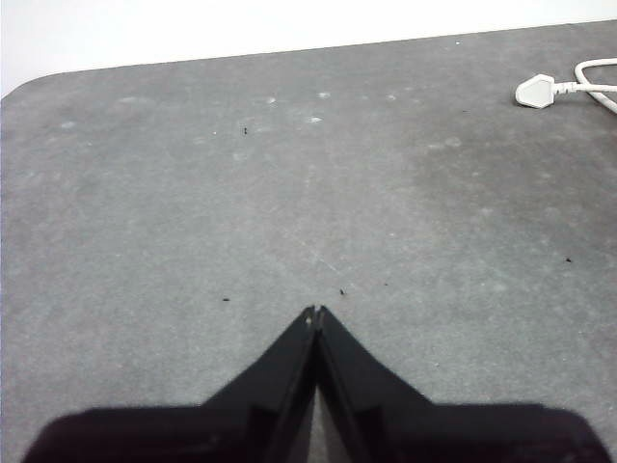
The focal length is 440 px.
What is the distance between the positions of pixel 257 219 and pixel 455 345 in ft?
0.563

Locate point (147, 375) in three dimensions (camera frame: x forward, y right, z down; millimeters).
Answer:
(232, -89, 76)

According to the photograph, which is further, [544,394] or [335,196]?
[335,196]

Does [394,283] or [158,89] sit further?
[158,89]

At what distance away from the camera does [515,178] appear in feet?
1.174

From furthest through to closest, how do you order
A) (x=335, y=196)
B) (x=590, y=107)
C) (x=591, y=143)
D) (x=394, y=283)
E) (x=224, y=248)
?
(x=590, y=107) > (x=591, y=143) > (x=335, y=196) > (x=224, y=248) > (x=394, y=283)

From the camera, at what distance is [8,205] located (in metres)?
0.375

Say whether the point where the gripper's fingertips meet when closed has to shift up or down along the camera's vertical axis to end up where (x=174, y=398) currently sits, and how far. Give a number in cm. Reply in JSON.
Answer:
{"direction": "down", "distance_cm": 5.7}

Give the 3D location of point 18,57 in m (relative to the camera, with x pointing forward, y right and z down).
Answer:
(0.642, -0.436, -0.256)

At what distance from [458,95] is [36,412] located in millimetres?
482

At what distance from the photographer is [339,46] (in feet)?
2.225

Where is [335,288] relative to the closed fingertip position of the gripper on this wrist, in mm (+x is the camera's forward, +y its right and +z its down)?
(140, 12, 9)

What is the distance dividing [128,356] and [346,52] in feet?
1.809

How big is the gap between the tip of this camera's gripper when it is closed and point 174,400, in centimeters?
12.5

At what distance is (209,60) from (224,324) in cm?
52.8

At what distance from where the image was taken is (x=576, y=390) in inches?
8.28

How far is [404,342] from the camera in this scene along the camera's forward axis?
23.8 centimetres

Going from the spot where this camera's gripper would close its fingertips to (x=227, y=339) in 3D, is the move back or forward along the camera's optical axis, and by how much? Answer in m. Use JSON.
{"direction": "forward", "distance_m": 0.114}

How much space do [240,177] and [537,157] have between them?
25.9 centimetres

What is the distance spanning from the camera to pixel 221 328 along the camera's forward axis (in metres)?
0.254

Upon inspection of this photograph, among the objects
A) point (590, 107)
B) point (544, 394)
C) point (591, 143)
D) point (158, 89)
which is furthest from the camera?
point (158, 89)

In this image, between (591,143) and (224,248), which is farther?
(591,143)

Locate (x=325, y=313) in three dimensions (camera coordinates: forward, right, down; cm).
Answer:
(12.4, 0.3, 2.3)

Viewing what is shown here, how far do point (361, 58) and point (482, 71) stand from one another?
0.555 feet

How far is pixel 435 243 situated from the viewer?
0.986 ft

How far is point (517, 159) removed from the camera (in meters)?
0.382

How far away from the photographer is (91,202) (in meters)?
0.371
